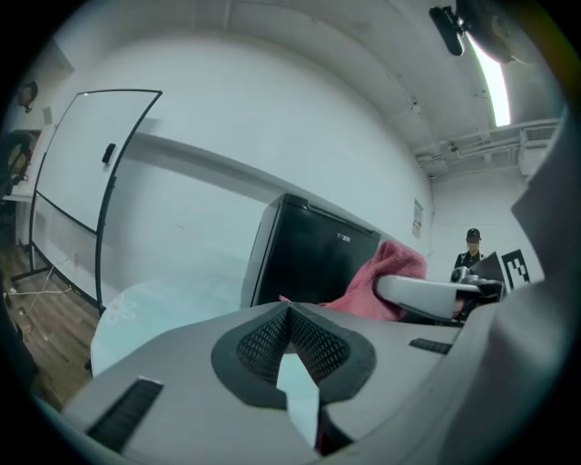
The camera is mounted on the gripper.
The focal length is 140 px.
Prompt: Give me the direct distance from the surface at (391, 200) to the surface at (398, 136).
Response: 1102 mm

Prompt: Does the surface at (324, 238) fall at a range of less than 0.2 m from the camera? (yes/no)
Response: No

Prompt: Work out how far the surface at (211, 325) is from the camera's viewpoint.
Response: 62 mm

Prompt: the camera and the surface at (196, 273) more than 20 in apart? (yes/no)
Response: Yes

